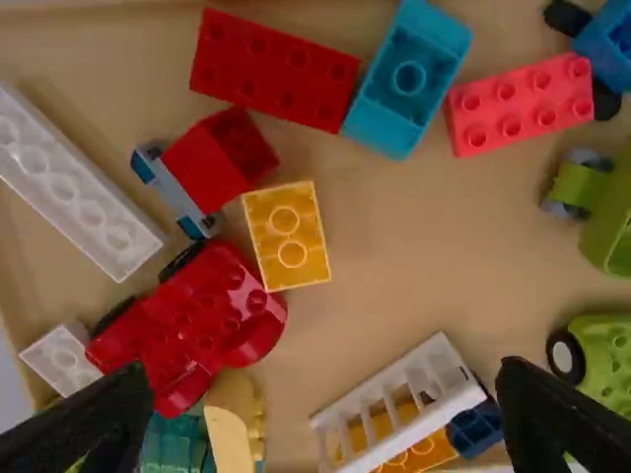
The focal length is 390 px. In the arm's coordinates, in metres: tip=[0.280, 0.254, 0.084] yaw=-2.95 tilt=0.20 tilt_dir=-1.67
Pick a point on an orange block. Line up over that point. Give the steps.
Orange block: at (419, 452)
Where the gripper would land: (313, 262)
Gap right in the picture ≈ 0.059 m
Gap up in the picture ≈ -0.116 m
Picture right, in the arm's axes = (cos(yaw), sin(yaw)) = (cos(-2.95), sin(-2.95)) = (-0.982, -0.190)
Picture up, in the arm's axes = (-sin(yaw), cos(yaw)) = (0.190, -0.982)
Move = gap right × picture right + gap up × picture up = 0.059 × (-0.982, -0.190) + (-0.116) × (0.190, -0.982) = (-0.080, 0.103) m
New position = tip + move = (0.280, 0.254) + (-0.080, 0.103) = (0.200, 0.357) m
Length of the move = √((-0.080)² + 0.103²) = 0.130 m
Already lined up (within 0.02 m)? 0.130 ≥ 0.02, so no
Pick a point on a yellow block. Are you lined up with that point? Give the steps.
Yellow block: at (287, 237)
Where the gripper would land: (313, 262)
Gap right in the picture ≈ -0.012 m
Gap up in the picture ≈ 0.012 m
Picture right, in the arm's axes = (cos(yaw), sin(yaw)) = (cos(-2.95), sin(-2.95)) = (-0.982, -0.190)
Picture up, in the arm's axes = (-sin(yaw), cos(yaw)) = (0.190, -0.982)
Move = gap right × picture right + gap up × picture up = -0.012 × (-0.982, -0.190) + 0.012 × (0.190, -0.982) = (0.014, -0.010) m
New position = tip + move = (0.280, 0.254) + (0.014, -0.010) = (0.294, 0.244) m
Length of the move = √(0.014² + (-0.010)²) = 0.017 m
Lined up (within 0.02 m)? 0.017 < 0.02, so yes
